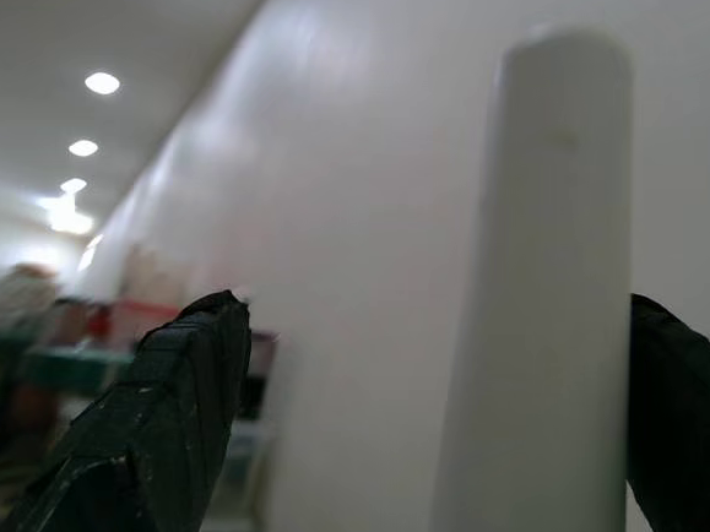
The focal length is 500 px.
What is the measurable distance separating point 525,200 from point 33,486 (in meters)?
0.080

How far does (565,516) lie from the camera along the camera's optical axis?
71 mm

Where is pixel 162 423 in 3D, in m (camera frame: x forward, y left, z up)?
(0.066, 0.025, -0.021)

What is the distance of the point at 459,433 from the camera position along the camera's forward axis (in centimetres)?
8.2

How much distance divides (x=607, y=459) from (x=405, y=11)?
92.0cm

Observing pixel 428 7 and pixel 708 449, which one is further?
pixel 428 7

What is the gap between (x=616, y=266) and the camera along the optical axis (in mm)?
82

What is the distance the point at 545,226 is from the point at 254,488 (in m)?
0.898

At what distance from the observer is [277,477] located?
85.2 centimetres

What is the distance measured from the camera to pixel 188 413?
74 millimetres

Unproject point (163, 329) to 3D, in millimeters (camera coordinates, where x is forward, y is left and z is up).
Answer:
(84, 32, -11)

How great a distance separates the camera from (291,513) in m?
0.815

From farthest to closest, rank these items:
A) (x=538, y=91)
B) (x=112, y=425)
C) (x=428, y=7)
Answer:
(x=428, y=7), (x=538, y=91), (x=112, y=425)

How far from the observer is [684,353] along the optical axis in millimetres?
73

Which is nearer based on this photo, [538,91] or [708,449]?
[708,449]

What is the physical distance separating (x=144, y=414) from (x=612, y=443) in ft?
0.222

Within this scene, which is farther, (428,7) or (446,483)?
(428,7)

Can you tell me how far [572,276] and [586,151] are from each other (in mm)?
22

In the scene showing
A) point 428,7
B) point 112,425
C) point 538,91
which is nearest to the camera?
point 112,425

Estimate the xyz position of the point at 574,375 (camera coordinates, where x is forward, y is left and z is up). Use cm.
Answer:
(7.4, -3.3, -1.7)

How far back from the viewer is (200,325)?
84 millimetres

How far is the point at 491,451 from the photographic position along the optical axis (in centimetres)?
7.6

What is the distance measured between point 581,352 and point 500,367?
0.012 meters
